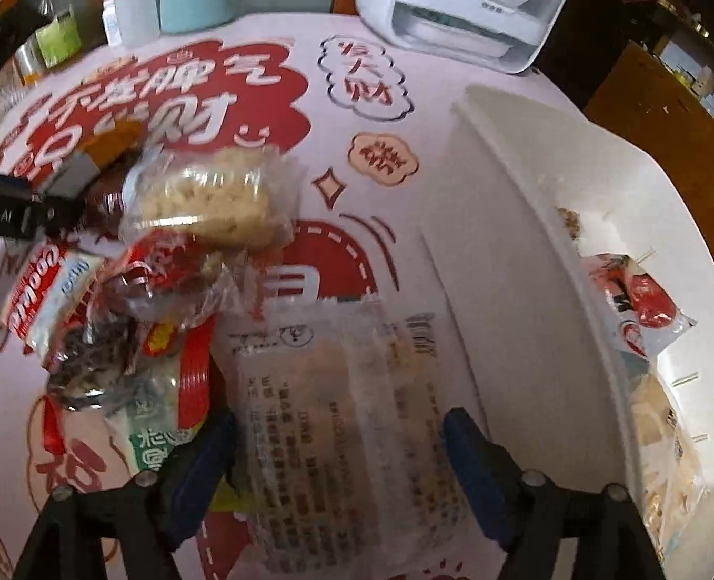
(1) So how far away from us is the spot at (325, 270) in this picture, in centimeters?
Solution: Around 16.1cm
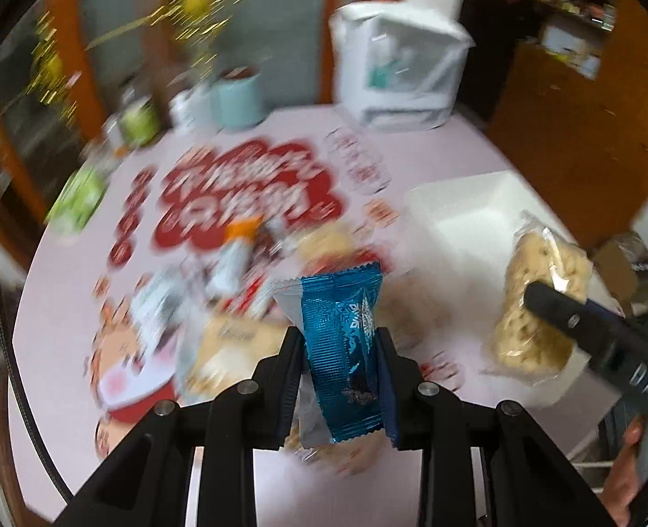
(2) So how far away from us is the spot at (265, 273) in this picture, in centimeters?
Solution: Around 36.2cm
